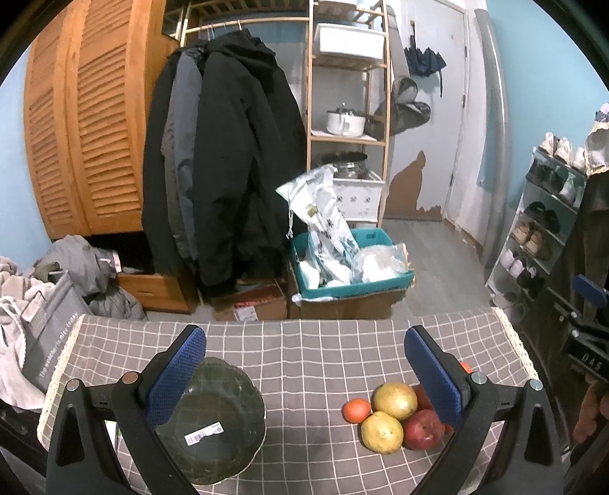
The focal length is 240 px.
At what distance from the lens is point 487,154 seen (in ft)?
4.27

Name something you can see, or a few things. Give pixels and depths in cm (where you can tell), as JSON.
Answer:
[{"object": "red apple", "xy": [424, 429], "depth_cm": 25.8}, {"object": "grey checked tablecloth", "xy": [305, 345], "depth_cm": 44.9}, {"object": "small orange", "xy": [357, 409], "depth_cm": 31.5}, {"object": "dark green glass bowl", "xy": [220, 423]}, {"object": "white barcode sticker", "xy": [203, 433], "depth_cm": 29.0}]

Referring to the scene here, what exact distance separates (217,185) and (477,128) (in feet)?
6.17

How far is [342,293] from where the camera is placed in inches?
25.83

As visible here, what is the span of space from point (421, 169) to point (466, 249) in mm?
709

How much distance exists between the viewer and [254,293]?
90.9 centimetres

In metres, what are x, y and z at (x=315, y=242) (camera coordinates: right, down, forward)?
(0.032, -0.014, 0.691)

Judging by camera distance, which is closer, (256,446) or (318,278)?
(256,446)

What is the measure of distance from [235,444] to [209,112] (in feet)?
2.37

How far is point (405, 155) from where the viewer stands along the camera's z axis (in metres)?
1.59

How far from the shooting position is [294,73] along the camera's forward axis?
88.3cm

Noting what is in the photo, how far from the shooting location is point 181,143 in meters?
0.53

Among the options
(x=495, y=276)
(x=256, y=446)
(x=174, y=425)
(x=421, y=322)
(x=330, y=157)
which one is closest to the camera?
(x=256, y=446)

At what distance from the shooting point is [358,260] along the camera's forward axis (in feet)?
2.36

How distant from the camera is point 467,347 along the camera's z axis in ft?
1.45

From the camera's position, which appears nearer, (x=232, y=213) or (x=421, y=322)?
(x=421, y=322)

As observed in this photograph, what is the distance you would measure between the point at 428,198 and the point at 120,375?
2.16m

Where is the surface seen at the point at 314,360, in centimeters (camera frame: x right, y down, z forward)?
(2.0, 21.7, 42.4)
